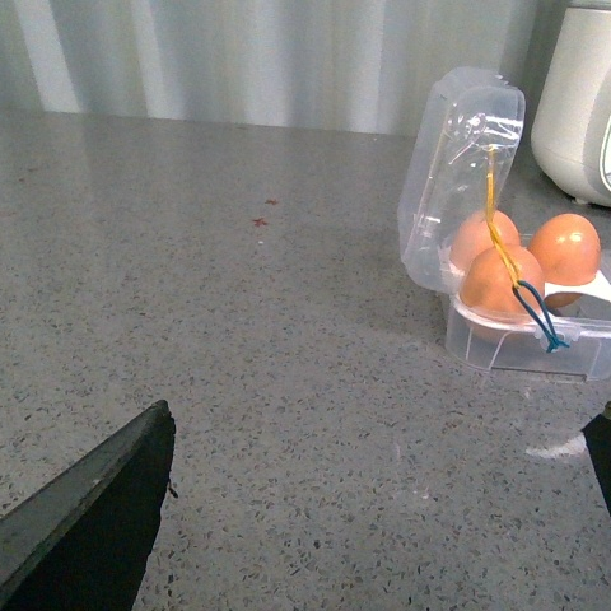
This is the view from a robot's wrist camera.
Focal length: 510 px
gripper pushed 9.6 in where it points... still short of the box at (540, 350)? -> no
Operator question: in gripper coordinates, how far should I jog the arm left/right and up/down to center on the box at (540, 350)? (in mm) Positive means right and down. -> 96, 77
